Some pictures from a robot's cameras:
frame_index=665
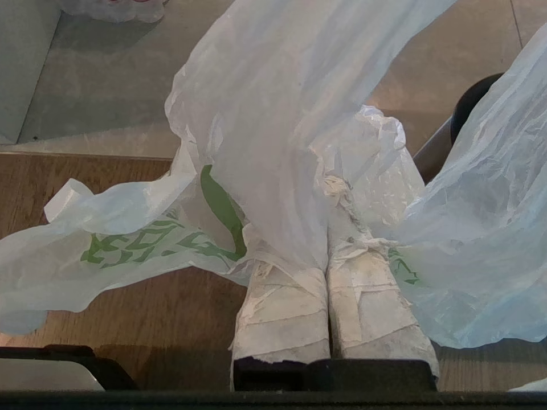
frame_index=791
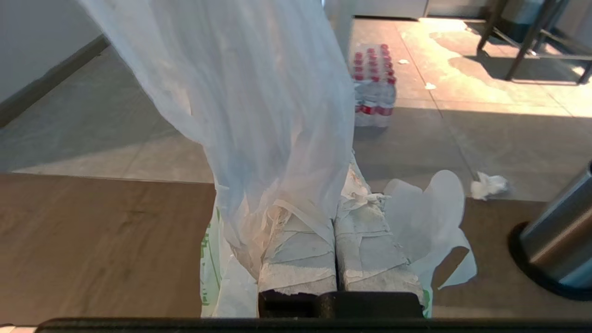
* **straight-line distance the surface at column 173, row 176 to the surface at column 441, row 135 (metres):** 1.05
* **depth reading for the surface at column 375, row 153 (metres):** 1.13
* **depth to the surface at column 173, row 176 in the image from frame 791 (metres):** 1.02
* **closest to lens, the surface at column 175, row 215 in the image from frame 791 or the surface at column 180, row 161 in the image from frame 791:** surface at column 175, row 215 in the image from frame 791
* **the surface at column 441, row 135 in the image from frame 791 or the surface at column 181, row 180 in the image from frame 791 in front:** surface at column 181, row 180 in the image from frame 791
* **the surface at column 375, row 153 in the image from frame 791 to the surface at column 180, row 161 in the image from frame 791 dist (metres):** 0.72
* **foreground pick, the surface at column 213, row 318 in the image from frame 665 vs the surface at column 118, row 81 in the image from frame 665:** surface at column 213, row 318 in the image from frame 665
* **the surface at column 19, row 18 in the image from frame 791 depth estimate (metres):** 1.26
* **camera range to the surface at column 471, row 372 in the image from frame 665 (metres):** 0.63
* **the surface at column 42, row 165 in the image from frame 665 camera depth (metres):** 0.76
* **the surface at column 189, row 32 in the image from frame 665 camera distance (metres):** 0.89
